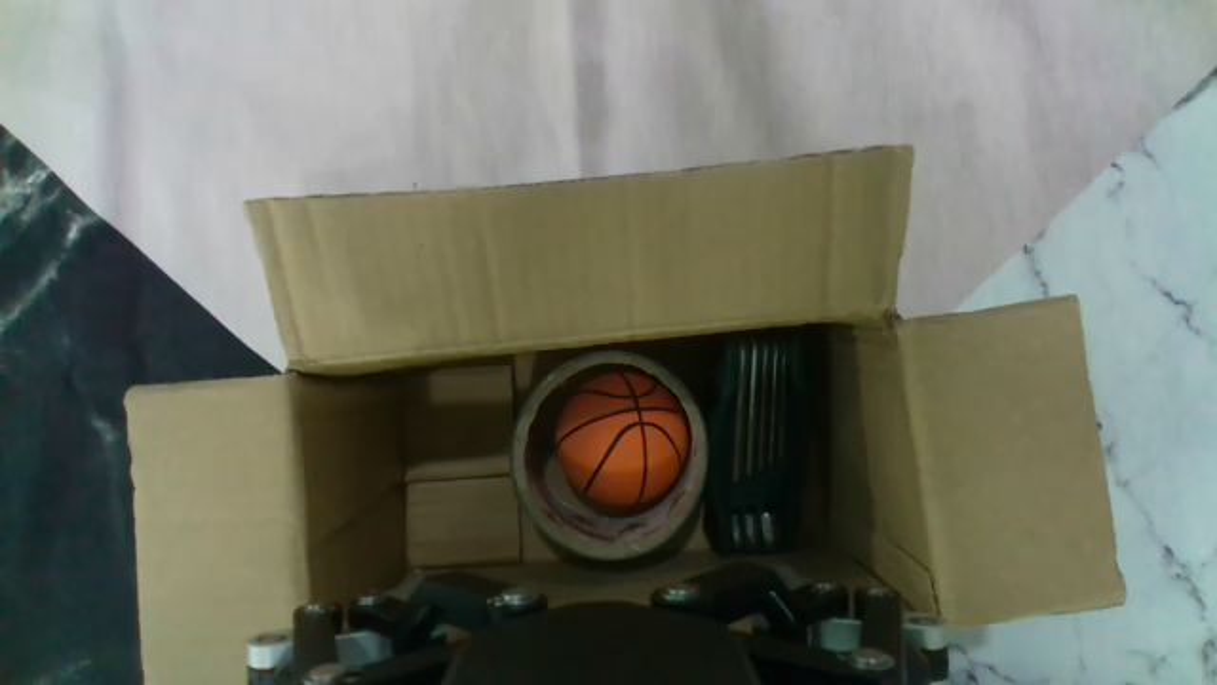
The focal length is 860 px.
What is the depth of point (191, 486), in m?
0.279
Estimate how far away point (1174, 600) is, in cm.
42.9
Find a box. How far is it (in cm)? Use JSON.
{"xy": [318, 474], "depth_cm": 29.7}
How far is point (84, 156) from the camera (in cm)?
42.0
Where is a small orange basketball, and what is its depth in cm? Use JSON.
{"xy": [622, 421], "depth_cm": 36.5}
